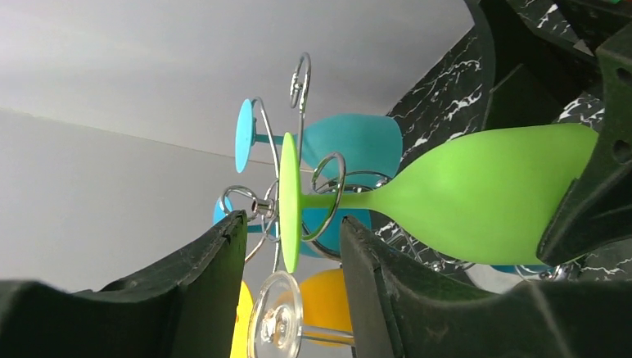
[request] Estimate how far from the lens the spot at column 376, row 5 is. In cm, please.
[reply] 51.6 cm
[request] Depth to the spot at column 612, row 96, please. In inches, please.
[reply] 5.2 in
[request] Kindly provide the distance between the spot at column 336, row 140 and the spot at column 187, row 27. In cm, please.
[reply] 31.2 cm
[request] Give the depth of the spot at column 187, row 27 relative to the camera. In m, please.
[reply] 0.507 m
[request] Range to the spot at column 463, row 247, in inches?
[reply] 7.8 in
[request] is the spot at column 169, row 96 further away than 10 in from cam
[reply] Yes
